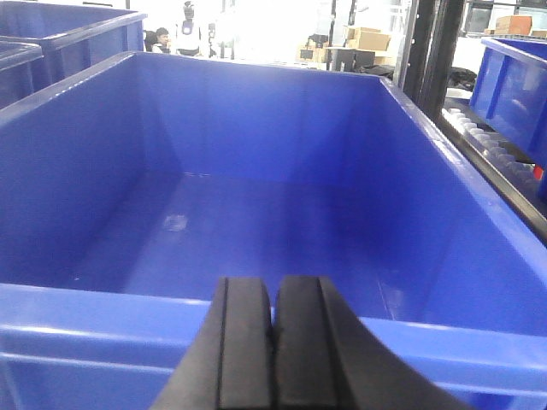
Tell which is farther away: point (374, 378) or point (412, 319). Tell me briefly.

Point (412, 319) is the more distant one.

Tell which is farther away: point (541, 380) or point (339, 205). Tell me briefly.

Point (339, 205) is the more distant one.

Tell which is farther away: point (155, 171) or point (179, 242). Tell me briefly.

Point (155, 171) is the more distant one.

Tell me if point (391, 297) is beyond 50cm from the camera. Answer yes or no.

no

